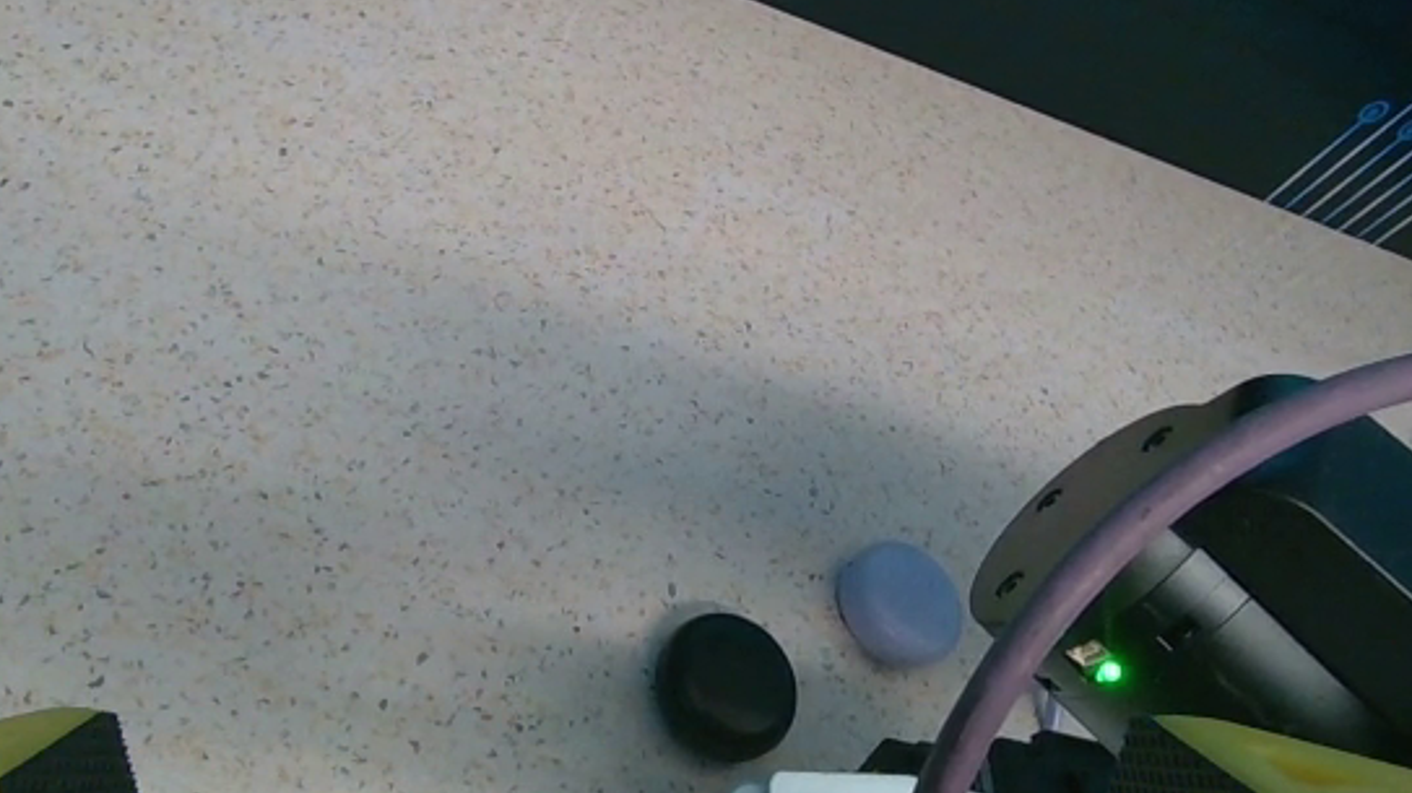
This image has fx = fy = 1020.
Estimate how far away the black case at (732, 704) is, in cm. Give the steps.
Physical size: about 4.8 cm
Edges: (689, 619), (758, 756)
Size in pixels = sqrt((758 - 689)^2 + (756 - 619)^2) = 153 px
Distance from the camera = focal length * physical size / size in pixels = 1020 * 4.8 / 153 = 32.0 cm
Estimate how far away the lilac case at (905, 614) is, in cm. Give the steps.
Physical size: about 4.8 cm
Edges: (867, 549), (935, 663)
Size in pixels = sqrt((935 - 867)^2 + (663 - 549)^2) = 133 px
Distance from the camera = focal length * physical size / size in pixels = 1020 * 4.8 / 133 = 36.8 cm
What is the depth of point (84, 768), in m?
0.084
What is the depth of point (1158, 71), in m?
0.655
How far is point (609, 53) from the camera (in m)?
0.534
